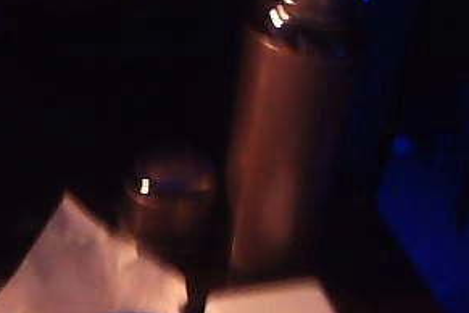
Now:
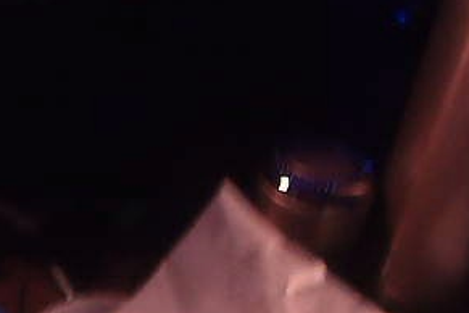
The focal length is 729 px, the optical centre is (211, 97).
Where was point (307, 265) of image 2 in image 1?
[126, 246]
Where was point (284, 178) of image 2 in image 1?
[145, 182]
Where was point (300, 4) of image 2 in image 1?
[177, 24]
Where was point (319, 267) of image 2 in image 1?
[133, 246]
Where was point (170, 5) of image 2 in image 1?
[61, 35]
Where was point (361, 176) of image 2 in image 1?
[206, 175]
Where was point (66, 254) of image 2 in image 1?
out of view
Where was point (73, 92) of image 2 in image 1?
out of view
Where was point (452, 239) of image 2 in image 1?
[276, 216]
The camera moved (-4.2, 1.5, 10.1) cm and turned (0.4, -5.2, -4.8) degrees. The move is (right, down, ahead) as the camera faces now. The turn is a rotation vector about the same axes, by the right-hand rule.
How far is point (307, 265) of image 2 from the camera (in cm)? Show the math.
Same point in image 1: (126, 246)
Lens distortion: small
With the camera's turn undone = (126, 246) rotated by (-0.4, 5.2, 4.8) degrees = (180, 245)
Shift in x = 180 - 307 = -127 px
Pixels from centre = 180 - 211 = -31 px
Depth = (focal length * move right - pixels from centre * move ahead) / shift = (729 * (-4.2) - (-31) * 10.1) / (-127) = (-3061.8 - (-313.1)) / (-127) = -2748.7 / (-127) = 21.6 cm
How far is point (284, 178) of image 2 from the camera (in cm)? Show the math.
Same point in image 1: (145, 182)
Lens distortion: small
With the camera's turn undone = (145, 182) rotated by (-0.4, 5.2, 4.8) degrees = (204, 184)
Shift in x = 204 - 284 = -80 px
Pixels from centre = 204 - 211 = -7 px
Depth = (focal length * move right - pixels from centre * move ahead) / shift = (729 * (-4.2) - (-7) * 10.1) / (-80) = (-3061.8 - (-70.7)) / (-80) = -2991.1 / (-80) = 37.4 cm
